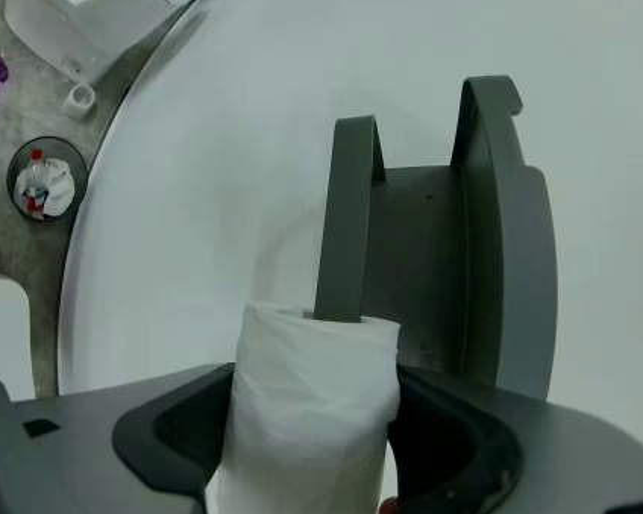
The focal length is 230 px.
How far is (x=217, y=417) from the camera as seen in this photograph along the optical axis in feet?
0.216

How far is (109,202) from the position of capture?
0.968 ft

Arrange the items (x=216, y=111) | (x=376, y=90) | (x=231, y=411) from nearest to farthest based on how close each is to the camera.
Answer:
1. (x=231, y=411)
2. (x=376, y=90)
3. (x=216, y=111)

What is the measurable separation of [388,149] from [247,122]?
0.160 m

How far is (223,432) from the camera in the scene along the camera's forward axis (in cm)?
7.0

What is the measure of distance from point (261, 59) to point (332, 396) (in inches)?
14.57

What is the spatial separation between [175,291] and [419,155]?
26.6cm

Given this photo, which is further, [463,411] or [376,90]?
[376,90]

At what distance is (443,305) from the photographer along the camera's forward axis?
154mm

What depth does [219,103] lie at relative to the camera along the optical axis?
0.819 feet

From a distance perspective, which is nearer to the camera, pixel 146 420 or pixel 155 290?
pixel 146 420

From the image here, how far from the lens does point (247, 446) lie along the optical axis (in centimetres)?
6.4

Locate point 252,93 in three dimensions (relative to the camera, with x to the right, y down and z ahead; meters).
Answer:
(-0.083, -0.199, 0.235)

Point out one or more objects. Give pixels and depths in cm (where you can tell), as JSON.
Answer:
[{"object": "small bin", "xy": [47, 179]}, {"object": "new roll", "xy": [313, 457], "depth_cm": 6.1}]

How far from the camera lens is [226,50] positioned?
0.911 ft

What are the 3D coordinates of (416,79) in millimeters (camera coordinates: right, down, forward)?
(94, -171, 180)

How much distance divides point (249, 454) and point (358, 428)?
39 mm

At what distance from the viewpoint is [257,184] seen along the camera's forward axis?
0.206 meters
